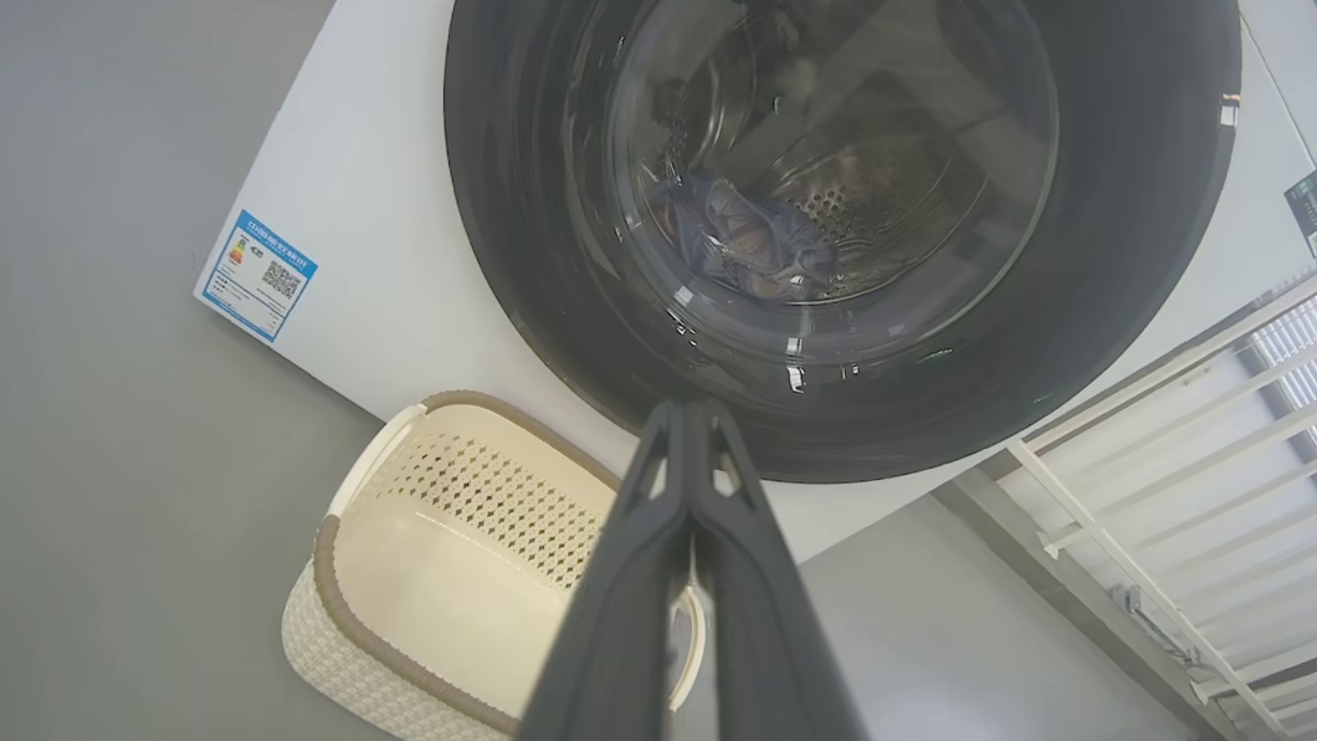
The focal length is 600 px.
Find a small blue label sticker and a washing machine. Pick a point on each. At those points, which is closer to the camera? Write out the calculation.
Small blue label sticker: at (264, 271), depth ≈ 48.2 cm
Washing machine: at (826, 149), depth ≈ 43.8 cm
Comparison: 43.8 < 48.2
Answer: washing machine
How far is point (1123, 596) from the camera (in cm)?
189.2
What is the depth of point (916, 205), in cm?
44.5
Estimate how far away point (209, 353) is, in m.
0.501
